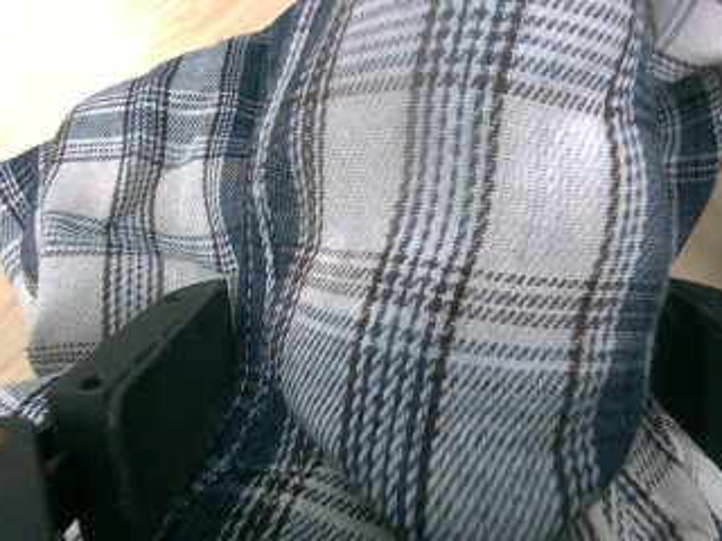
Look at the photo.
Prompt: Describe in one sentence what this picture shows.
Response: A crumpled plaid cloth in white, navy and dark brown is bunched up between black gripper fingers above a light wood-coloured surface.

Prompt: Compute the depth of the cloth seen at 445,204 in camera coordinates. Round it.
Response: approximately 7 cm

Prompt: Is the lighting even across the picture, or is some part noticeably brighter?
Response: The top left corner is noticeably brighter and looks washed out.

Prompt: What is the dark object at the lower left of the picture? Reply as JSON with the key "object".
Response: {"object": "black gripper finger"}

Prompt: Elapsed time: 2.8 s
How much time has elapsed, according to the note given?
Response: The elapsed time is 2.8 s.

